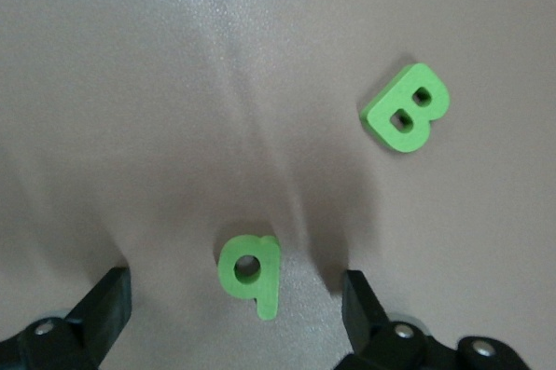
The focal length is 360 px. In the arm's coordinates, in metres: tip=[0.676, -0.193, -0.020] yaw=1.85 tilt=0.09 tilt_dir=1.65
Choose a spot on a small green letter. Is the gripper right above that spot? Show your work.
Small green letter: pixel (260, 285)
Spot straight below the gripper: (237, 286)
Error right in the image ≈ 0.009 m
Error up in the image ≈ 0.011 m
Image right, in the arm's axes = (cos(yaw), sin(yaw)) = (cos(1.85), sin(1.85)) = (-0.276, 0.961)
Image up, in the arm's axes = (-sin(yaw), cos(yaw)) = (-0.961, -0.276)
Move = error right × image right + error up × image up = 0.009 × (-0.276, 0.961) + 0.011 × (-0.961, -0.276) = (-0.013, 0.006) m
New position = tip + move = (0.676, -0.193) + (-0.013, 0.006) = (0.663, -0.187) m
Distance to move = √((-0.013)² + 0.006²) = 0.014 m
Lined up (within 0.02 m)? 0.014 < 0.02, so yes
